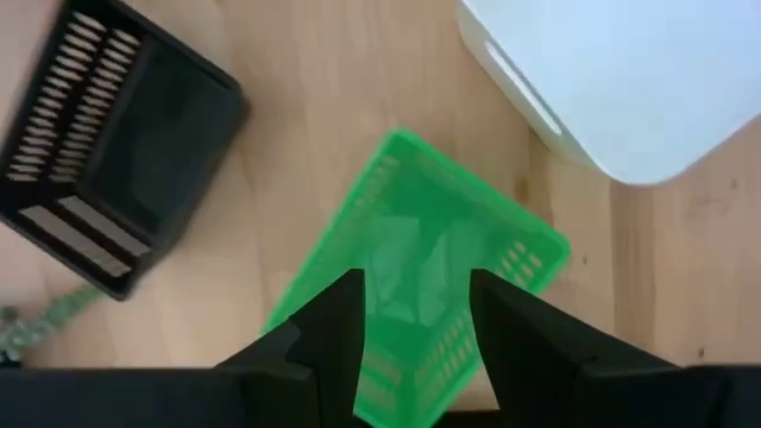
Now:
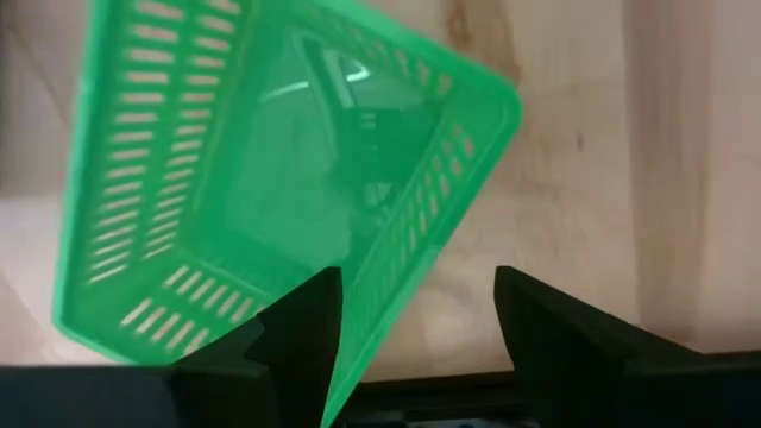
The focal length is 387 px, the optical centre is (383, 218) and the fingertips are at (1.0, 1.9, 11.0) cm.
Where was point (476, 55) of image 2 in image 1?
[531, 207]
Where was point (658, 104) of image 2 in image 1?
[628, 244]
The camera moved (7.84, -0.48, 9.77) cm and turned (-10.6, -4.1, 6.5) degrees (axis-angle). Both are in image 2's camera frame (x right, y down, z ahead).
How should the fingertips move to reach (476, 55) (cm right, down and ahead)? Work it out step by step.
Match in image 1: (531, 207)
Lens distortion: small
With the camera's turn undone = (531, 207) rotated by (10.6, 4.1, -6.5) degrees = (562, 113)
Parallax in x = 562 - 476 = 86 px
Pixels from centre = 562 - 383 = 179 px
Depth = (focal length * move right - pixels from centre * move ahead) / parallax = (387 * 7.84 - 179 * 9.77) / 86 = (3034.08 - 1748.83) / 86 = 1285.25 / 86 = 14.9 cm
Right of the camera = (x - centre x) * depth / focal length = (476 - 383) * 14.9 / 387 = 3.6 cm
Down from the camera = (y - centre y) * depth / focal length = (55 - 218) * 14.9 / 387 = -6.3 cm
From the fingertips = (right, down, depth) - fingertips = (3.6, -6.3, 14.9) - (1.0, 1.9, 11.0) = (2.6, -8.2, 3.9) cm
Between the fingers? no
